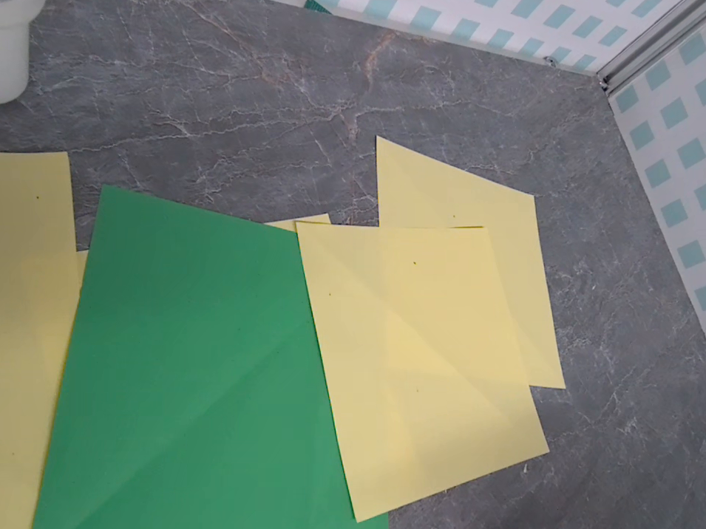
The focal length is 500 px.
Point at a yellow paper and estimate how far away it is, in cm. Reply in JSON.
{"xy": [432, 412], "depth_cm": 36.2}
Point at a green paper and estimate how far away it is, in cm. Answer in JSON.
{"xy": [191, 455], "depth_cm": 26.9}
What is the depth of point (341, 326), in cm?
34.5
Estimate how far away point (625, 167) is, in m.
0.649
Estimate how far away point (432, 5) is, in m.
0.522
